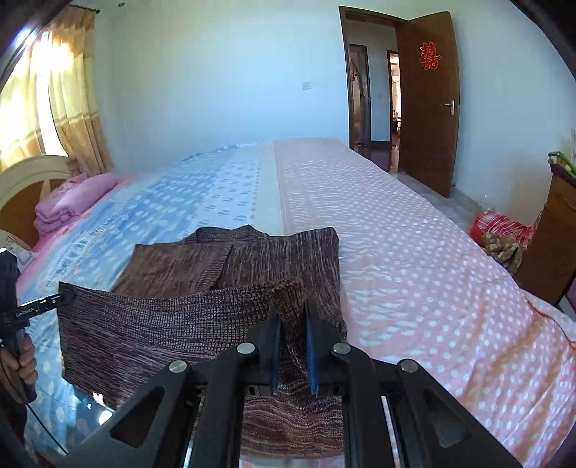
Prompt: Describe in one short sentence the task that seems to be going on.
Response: A dark striped cloth is being folded with grippers.

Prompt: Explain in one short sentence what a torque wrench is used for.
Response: A torque wrench is used to tighten a fastener to a set torque.

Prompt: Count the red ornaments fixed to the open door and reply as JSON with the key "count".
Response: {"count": 1}

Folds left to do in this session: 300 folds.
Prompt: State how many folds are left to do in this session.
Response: 300 folds

Prompt: When you look at this photo, can you tell me which of the two, the brown door at pixel column 428, row 104 or pixel column 181, row 259, is positioned farther away from the camera that took it? Format: JSON
Response: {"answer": "brown door at pixel column 428, row 104"}

Prompt: Estimate the camera's range to pixel column 420, row 154. (Unit: metres) Format: JSON
Response: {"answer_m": 2.11}

Prompt: Let me know the depth of pixel column 283, row 267. (Unit: metres) Format: JSON
Response: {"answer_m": 0.34}

Prompt: Seen from the camera, which is farther off, pixel column 234, row 168 or pixel column 195, row 143? Format: JSON
Response: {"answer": "pixel column 195, row 143"}

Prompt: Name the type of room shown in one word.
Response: Bedroom

